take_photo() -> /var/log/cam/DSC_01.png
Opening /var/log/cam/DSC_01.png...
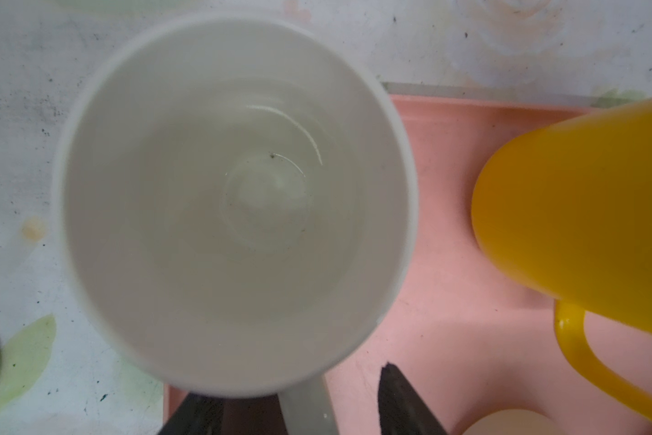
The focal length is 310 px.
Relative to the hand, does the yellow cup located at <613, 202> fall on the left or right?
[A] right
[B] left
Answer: A
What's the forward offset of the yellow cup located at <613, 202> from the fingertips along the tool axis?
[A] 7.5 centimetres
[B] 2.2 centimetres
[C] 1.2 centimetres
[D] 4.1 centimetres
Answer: B
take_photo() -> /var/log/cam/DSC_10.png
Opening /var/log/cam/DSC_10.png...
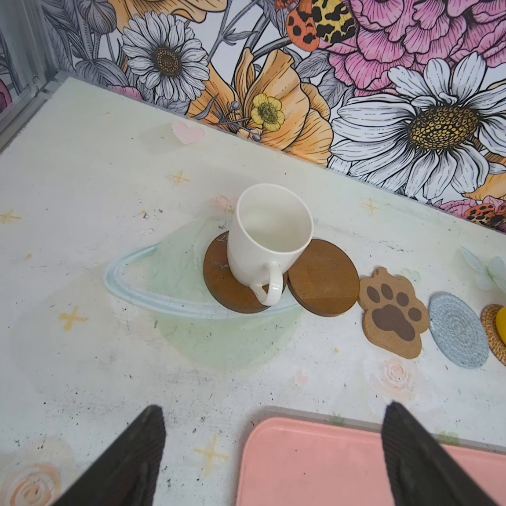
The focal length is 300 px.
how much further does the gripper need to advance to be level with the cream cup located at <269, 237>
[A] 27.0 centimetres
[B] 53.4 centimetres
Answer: A
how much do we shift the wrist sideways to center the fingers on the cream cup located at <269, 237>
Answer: Left: 0.4 centimetres.
